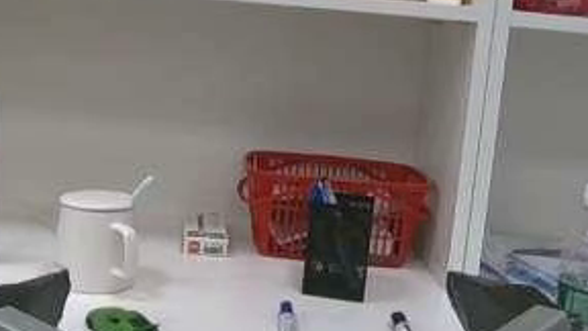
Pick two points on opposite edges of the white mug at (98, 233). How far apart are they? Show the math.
Real span: about 10.8 cm
Edge pixels: (98, 191), (98, 293)
Apparent span = 293 - 191 = 102 px
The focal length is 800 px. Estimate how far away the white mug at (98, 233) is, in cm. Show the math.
Distance from the camera = focal length * real span / apparent span = 800 * 10.8 / 102 = 84.7 cm
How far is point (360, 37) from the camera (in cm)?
117.3
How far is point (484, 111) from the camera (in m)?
0.942
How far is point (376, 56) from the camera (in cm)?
117.6
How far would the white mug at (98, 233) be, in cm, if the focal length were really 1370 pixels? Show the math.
Distance from the camera = focal length * real span / apparent span = 1370 * 10.8 / 102 = 145.1 cm
